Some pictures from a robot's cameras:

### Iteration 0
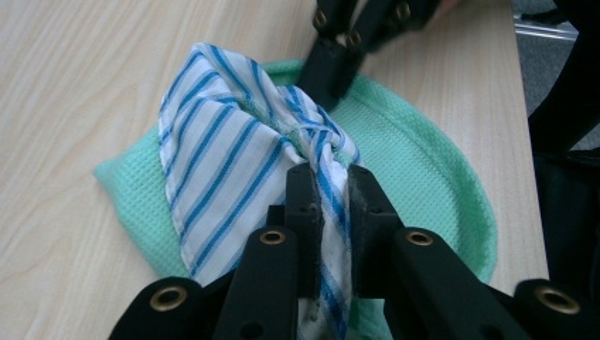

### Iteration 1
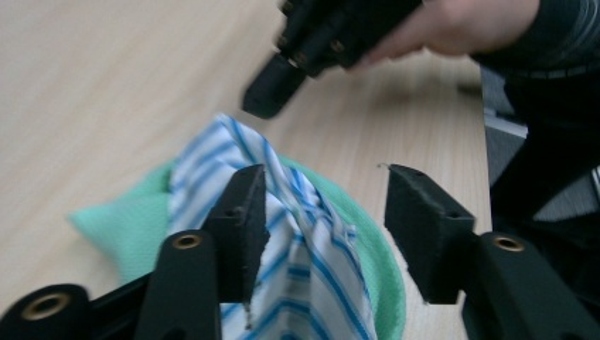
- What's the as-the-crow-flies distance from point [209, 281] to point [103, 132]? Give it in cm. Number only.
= 21.6
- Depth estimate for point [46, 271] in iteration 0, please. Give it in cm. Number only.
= 14.6
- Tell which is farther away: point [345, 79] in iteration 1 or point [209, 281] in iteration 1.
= point [345, 79] in iteration 1
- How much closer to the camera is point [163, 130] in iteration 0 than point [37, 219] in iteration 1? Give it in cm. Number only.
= 4.0
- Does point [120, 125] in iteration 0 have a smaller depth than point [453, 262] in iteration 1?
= no
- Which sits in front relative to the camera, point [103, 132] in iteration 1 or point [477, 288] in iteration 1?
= point [477, 288] in iteration 1
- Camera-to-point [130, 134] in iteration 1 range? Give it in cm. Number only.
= 22.4
